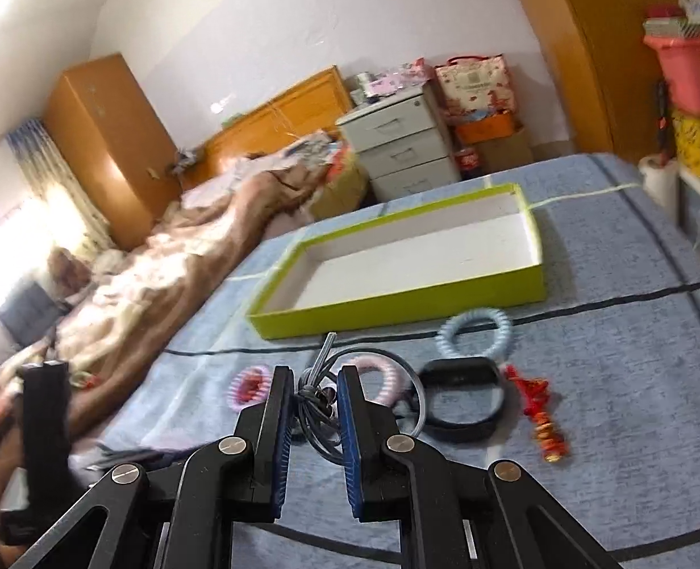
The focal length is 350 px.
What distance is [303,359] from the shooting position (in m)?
0.302

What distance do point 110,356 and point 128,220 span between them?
203.0 cm

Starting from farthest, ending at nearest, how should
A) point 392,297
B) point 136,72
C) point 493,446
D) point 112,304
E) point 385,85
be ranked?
point 136,72, point 385,85, point 112,304, point 392,297, point 493,446

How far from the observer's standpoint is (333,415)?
0.389 ft

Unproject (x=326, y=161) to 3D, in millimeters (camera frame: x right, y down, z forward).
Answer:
(-100, -562, 1534)

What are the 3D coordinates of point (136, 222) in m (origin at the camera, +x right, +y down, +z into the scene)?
(-1.546, -0.465, 2.190)

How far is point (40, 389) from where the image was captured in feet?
0.381

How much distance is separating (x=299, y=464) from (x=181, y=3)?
261.8 cm

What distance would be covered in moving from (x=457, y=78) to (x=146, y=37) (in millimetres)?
2179

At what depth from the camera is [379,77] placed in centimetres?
160.5

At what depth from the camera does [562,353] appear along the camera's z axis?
0.619 feet

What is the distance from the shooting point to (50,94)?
179.6 centimetres

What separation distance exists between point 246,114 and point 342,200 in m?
1.070

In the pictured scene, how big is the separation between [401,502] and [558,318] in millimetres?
201

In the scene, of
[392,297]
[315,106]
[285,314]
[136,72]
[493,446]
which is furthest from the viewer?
[136,72]

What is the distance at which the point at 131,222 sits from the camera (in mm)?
2218

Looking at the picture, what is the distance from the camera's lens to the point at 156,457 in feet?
0.692

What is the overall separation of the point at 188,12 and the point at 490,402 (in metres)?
2.580

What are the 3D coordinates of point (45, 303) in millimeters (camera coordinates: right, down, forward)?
(-2196, 129, 1825)

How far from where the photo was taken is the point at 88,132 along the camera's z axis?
5.891 ft

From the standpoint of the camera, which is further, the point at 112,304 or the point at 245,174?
the point at 245,174

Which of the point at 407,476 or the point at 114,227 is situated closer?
the point at 407,476

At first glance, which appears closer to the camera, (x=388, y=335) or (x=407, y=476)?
(x=407, y=476)
